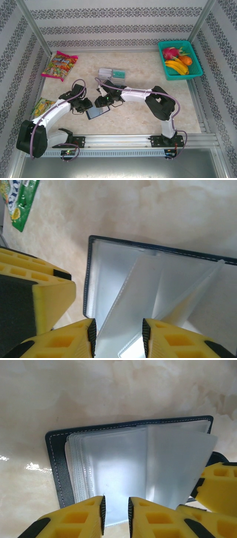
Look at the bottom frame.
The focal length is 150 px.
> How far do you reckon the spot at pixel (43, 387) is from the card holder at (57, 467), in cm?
Just about 6.0 centimetres.
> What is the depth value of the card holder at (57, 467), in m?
Depth: 0.117 metres.
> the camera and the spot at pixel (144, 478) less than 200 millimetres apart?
yes
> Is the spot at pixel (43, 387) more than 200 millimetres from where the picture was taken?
no
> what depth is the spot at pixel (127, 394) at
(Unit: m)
Somewhere near 0.123 metres.
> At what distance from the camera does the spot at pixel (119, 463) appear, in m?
Around 0.137 metres.
